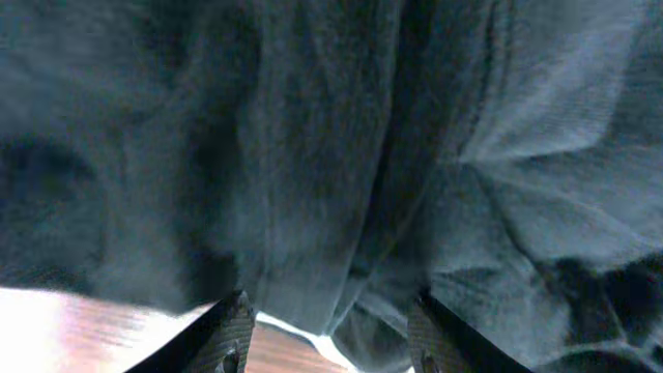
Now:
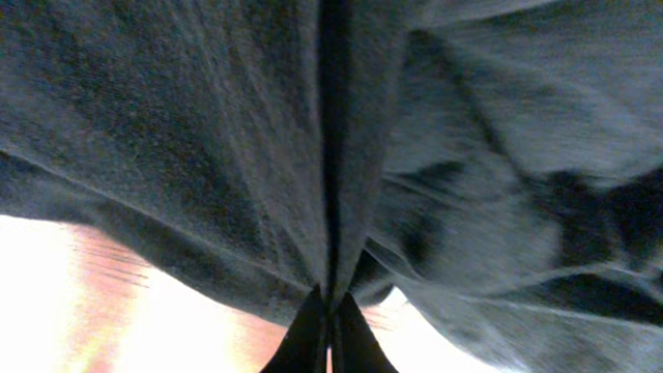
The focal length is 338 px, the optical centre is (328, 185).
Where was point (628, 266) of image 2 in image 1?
[629, 343]
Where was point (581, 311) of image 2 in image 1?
out of view
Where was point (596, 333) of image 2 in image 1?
out of view
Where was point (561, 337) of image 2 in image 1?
out of view
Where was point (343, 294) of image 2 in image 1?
on the gripper
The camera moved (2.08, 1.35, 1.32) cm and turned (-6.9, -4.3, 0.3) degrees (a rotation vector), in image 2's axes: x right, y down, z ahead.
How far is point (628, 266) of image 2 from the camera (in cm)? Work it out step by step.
In image 1: (629, 343)
Lens distortion: small
With the camera's turn undone = (629, 343) rotated by (6.9, 4.3, -0.3) degrees = (662, 303)
Shift in y = 303 - 266 = 37 px
Pixels from centre = 303 - 185 = 118 px
Depth = (focal length · move down - pixels from centre · move ahead) / shift = (338 · 1.35 - 118 · 1.32) / 37 = (456.3 - 155.76) / 37 = 300.54 / 37 = 8.1 cm
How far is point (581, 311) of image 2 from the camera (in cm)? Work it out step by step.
In image 1: out of view, so can't triangulate
Depth ≈ 9.4 cm
